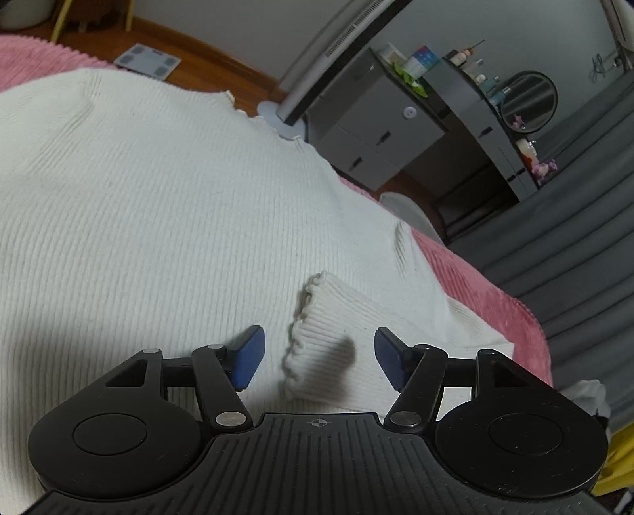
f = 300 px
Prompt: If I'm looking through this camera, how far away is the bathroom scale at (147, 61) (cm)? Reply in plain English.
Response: In this image, the depth of the bathroom scale at (147, 61) is roughly 87.3 cm.

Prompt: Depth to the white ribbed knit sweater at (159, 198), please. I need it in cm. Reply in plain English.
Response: From where the picture was taken, the white ribbed knit sweater at (159, 198) is about 13.7 cm away.

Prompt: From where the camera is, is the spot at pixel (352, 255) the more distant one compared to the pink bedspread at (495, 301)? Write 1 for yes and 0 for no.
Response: 0

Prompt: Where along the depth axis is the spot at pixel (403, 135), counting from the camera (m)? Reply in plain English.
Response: The spot at pixel (403, 135) has a depth from the camera of 1.123 m.

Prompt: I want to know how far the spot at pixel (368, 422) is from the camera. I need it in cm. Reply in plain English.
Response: The camera is separated from the spot at pixel (368, 422) by 6.0 cm.

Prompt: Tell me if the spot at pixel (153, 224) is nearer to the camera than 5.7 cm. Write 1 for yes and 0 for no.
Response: 0

